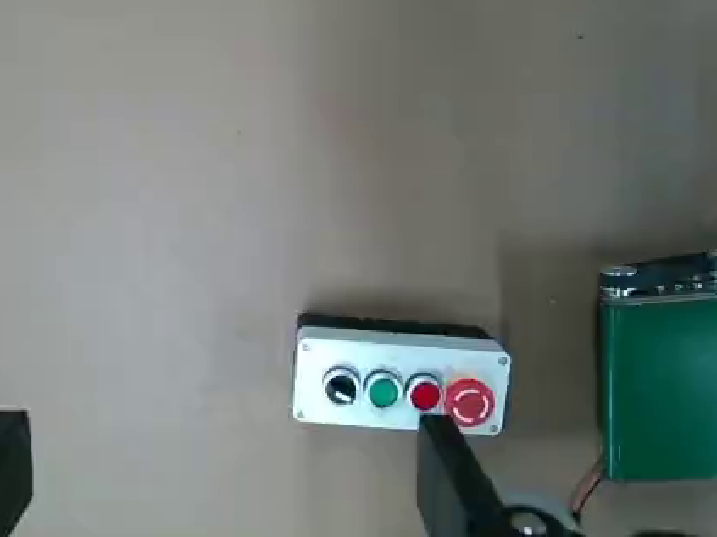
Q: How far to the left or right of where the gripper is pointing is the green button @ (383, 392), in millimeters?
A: right: 97
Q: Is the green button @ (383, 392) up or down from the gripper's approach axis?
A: down
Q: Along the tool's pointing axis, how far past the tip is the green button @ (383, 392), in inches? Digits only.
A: 13.8
